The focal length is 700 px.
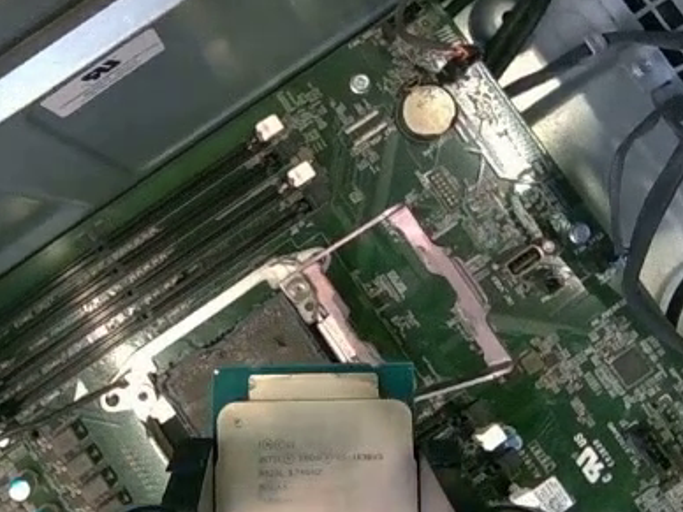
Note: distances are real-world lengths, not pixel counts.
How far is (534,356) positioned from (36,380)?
18.6 centimetres

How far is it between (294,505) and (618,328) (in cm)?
16.9

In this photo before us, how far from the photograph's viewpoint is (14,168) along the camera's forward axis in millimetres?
169

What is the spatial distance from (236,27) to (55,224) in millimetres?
114

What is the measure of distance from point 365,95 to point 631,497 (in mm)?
179

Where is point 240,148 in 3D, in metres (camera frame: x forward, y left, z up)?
(0.260, 0.038, 0.041)

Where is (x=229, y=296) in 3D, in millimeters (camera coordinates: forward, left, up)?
(262, 42, -15)

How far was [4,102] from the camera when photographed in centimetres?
11.4

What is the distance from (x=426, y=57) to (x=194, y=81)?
106 mm

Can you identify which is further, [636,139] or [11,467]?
[636,139]

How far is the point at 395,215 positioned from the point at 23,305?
14.5cm

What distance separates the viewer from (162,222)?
0.261m

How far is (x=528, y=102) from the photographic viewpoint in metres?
0.288

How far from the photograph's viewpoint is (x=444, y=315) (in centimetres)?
27.0

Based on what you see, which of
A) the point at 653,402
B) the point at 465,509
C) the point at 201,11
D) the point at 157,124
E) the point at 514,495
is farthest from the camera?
the point at 653,402

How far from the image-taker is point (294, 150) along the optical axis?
258 mm

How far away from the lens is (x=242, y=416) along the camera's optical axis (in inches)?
6.11

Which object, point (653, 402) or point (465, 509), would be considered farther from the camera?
point (653, 402)

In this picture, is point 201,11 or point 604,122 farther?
point 604,122

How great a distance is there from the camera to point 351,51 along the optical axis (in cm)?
26.7

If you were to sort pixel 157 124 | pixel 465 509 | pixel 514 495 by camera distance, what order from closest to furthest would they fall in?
pixel 465 509 < pixel 157 124 < pixel 514 495

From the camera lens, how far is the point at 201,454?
15.0 cm

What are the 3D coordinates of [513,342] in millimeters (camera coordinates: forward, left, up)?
(272, -64, -32)
